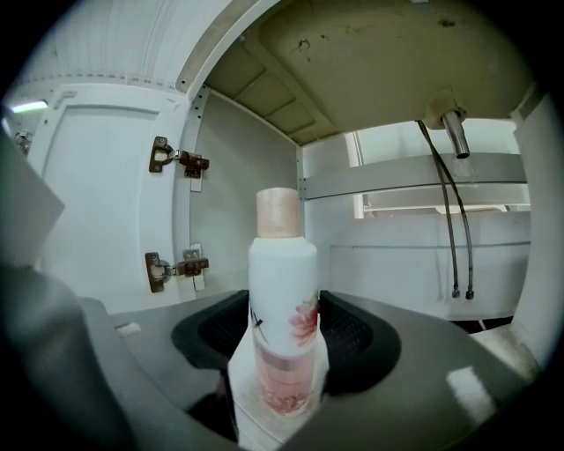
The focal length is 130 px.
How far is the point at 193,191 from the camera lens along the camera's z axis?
0.702ft

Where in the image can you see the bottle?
[284,299]

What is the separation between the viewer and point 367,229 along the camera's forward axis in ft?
1.273

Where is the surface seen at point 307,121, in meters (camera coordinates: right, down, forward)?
(0.079, -0.339, 0.366)

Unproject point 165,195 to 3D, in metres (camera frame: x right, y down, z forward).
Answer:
(-0.179, -0.044, 0.160)

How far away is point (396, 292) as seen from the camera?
12.92 inches

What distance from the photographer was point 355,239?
415 millimetres

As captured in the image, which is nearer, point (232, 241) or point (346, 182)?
point (232, 241)

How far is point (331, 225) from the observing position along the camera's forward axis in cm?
46.5

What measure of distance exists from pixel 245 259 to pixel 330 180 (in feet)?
1.222

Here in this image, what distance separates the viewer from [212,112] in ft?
0.745

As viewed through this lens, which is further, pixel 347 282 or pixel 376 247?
pixel 347 282

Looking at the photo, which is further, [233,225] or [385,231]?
[385,231]

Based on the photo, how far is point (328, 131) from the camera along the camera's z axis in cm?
41.3

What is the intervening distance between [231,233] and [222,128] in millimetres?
247

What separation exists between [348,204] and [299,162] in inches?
9.96

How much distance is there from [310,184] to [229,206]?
323mm

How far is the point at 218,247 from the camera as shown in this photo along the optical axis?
0.839 ft
